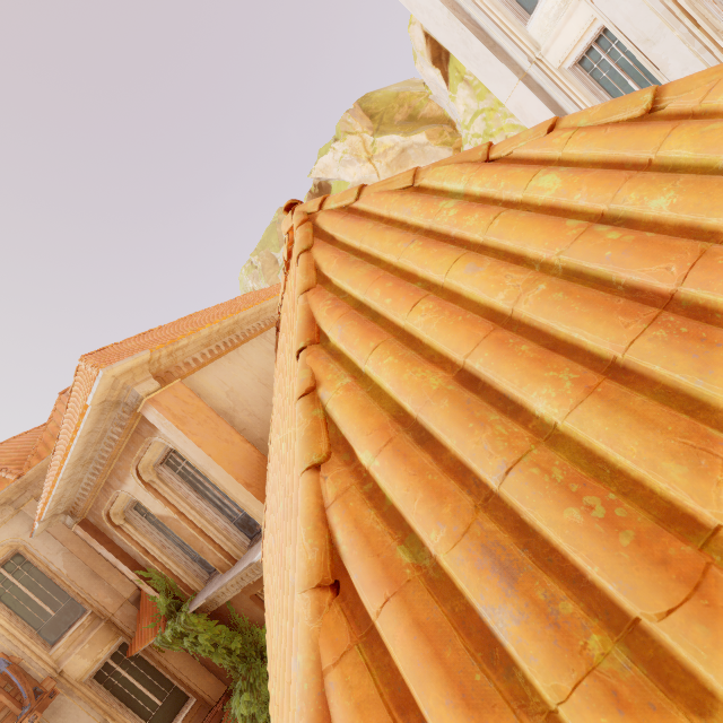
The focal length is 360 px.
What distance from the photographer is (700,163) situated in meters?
1.24

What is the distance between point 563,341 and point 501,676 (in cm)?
94

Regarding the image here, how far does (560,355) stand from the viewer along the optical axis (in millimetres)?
1163

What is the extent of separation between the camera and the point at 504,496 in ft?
3.39

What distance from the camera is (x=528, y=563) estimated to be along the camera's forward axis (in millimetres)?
913

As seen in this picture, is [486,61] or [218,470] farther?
[486,61]

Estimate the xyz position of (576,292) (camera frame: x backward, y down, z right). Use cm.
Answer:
(-121, -23, 72)

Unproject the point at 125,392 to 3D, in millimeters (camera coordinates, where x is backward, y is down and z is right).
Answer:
(-6195, 532, -4037)

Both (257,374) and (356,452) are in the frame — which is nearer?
(356,452)

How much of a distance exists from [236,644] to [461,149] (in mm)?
18447

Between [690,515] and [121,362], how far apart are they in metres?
6.79

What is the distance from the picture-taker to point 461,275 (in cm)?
154

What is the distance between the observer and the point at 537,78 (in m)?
8.05

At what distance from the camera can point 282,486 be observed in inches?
112

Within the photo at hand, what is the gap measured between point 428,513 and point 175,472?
814 cm

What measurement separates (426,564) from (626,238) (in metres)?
1.23

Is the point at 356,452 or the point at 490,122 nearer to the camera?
the point at 356,452

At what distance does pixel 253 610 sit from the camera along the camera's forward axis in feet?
27.4

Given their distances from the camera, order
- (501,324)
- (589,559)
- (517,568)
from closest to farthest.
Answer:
(589,559), (517,568), (501,324)

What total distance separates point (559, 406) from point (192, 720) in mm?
14380

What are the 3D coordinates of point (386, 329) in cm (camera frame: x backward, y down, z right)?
(-170, -15, 12)

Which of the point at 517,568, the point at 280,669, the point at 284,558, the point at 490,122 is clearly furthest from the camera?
the point at 490,122

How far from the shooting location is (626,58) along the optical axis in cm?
695
